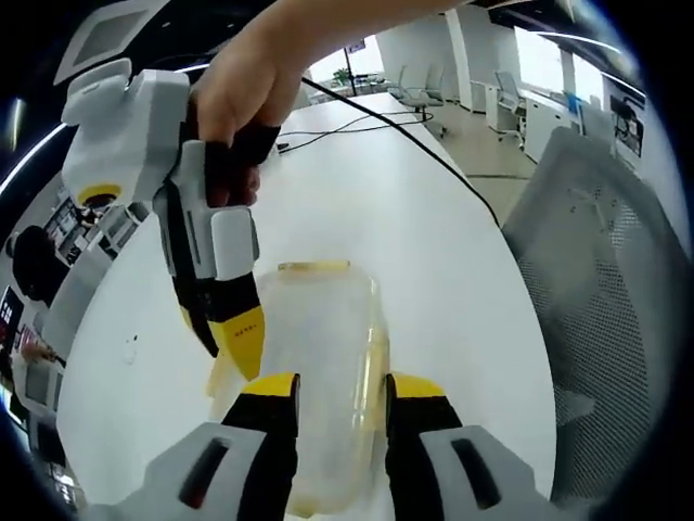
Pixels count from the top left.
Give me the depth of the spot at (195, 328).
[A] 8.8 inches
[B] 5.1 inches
B
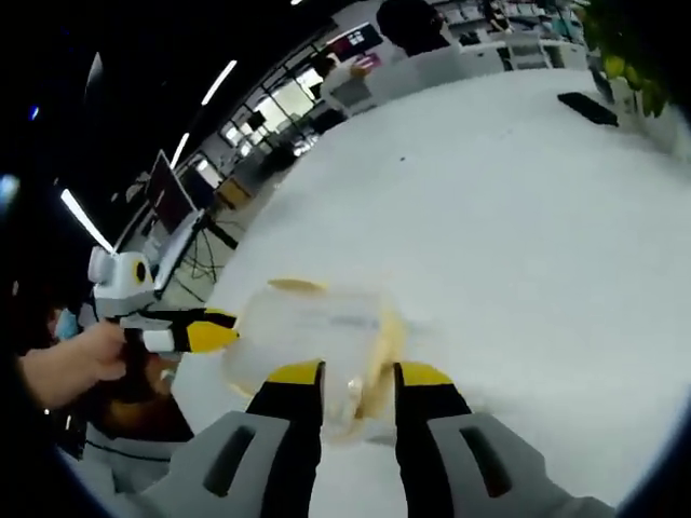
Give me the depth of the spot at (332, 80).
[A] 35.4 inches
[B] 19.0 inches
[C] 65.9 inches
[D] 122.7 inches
C
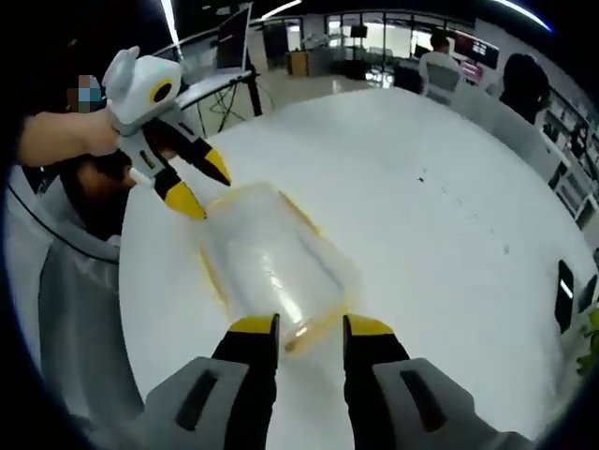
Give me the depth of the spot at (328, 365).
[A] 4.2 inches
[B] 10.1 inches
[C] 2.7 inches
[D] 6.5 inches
D
